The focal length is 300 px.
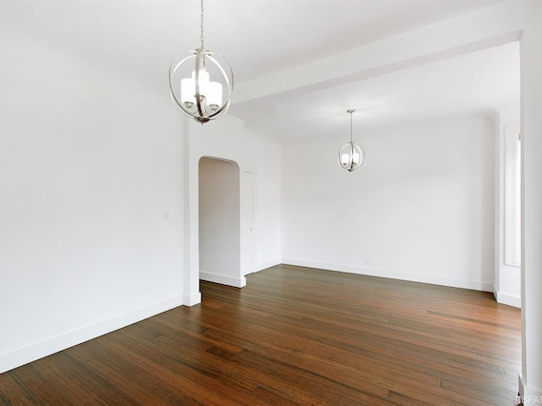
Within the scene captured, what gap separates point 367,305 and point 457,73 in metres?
3.05

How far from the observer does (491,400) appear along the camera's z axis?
225 centimetres

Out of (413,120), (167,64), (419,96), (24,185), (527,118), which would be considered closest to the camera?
(527,118)

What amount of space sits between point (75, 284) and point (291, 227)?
182 inches

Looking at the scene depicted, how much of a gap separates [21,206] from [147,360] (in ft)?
5.85

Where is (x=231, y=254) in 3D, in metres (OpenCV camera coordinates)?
(-0.69, 0.90, 5.25)

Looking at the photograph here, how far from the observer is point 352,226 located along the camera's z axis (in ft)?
20.2

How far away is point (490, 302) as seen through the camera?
443 cm

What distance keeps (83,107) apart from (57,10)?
1.03m

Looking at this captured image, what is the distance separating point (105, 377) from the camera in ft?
8.10

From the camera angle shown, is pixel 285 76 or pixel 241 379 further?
pixel 285 76

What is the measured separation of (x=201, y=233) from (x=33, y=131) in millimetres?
3340

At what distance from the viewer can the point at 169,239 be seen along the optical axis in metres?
4.06

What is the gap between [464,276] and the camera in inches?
203

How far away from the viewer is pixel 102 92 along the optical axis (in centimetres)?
328

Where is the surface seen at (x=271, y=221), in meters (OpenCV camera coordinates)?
(0.00, 0.42, 6.80)

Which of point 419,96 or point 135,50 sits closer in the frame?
point 135,50

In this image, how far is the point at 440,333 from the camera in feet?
11.1

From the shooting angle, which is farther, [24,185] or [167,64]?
[167,64]

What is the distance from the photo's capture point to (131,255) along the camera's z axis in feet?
11.8

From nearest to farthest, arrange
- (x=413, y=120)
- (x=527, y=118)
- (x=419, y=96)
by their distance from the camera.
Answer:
(x=527, y=118) → (x=419, y=96) → (x=413, y=120)

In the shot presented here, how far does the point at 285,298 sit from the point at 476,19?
3816mm

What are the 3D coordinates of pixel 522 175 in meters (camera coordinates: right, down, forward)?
(1.78, -0.19, 2.20)
